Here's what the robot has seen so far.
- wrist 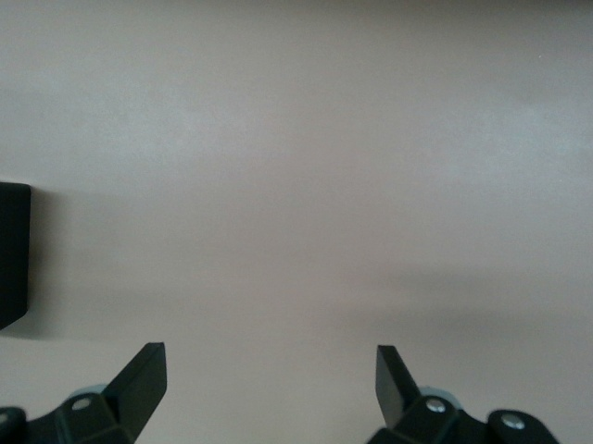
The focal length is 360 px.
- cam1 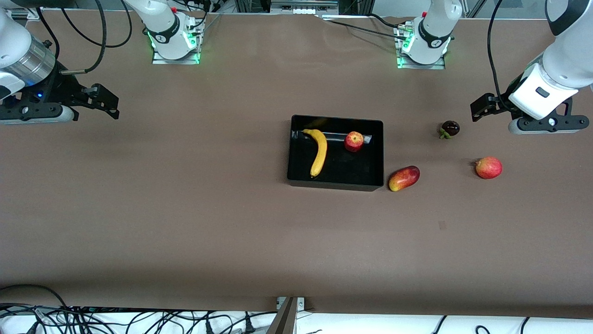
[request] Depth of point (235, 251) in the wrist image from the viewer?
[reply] 57.4 cm.
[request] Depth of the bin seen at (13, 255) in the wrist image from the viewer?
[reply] 54.0 cm.
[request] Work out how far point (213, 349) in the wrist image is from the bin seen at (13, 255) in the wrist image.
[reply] 33.8 cm.
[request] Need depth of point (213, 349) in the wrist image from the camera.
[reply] 59.1 cm.
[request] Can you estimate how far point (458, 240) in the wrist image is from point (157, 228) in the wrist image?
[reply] 48.0 cm.
